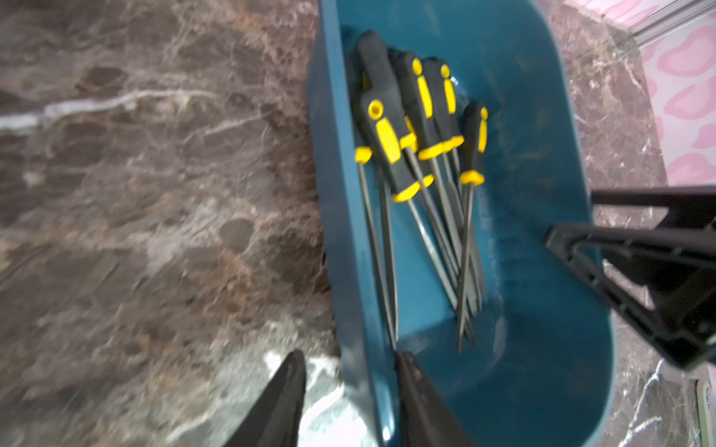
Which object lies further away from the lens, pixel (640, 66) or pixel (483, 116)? pixel (640, 66)
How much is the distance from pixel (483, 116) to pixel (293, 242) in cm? 16.8 cm
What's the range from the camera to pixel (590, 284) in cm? 14.5 cm
